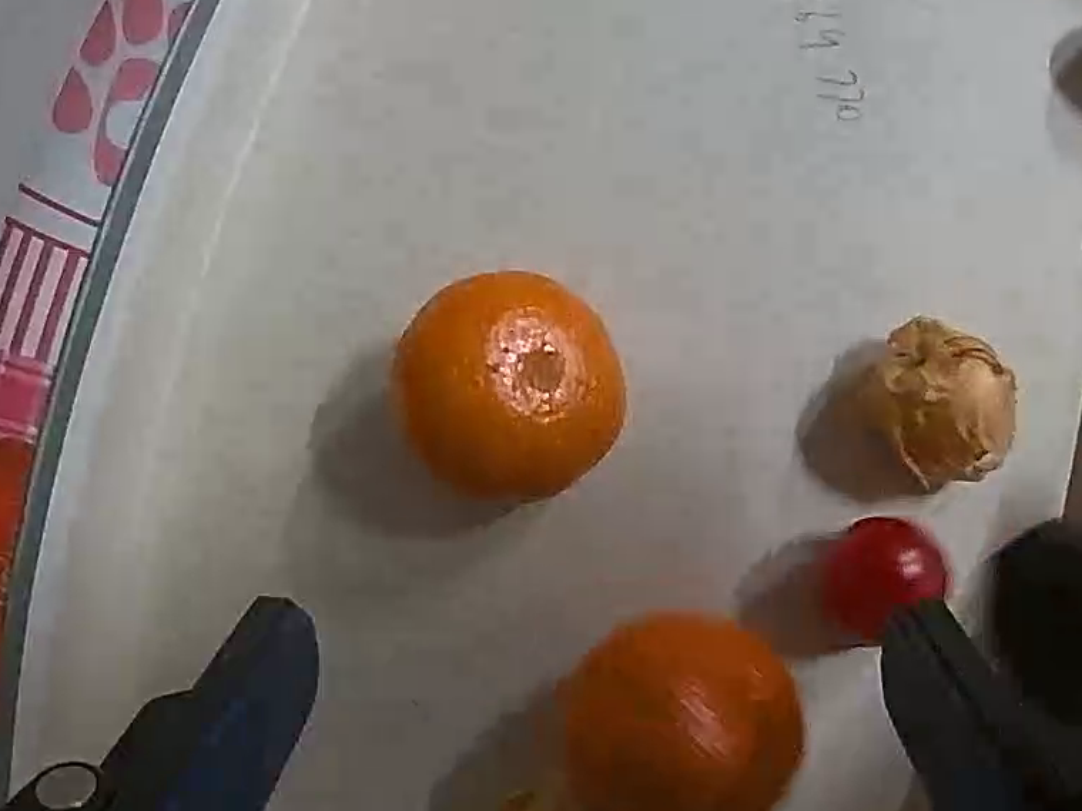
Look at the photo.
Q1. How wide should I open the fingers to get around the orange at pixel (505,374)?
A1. 3.7 cm.

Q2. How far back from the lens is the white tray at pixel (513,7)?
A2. 17.6 cm.

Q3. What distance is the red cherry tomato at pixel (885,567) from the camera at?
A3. 14.0 cm.

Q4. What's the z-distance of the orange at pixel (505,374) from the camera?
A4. 13.3 cm.

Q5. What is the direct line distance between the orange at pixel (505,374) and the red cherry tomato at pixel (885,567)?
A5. 7.1 cm.

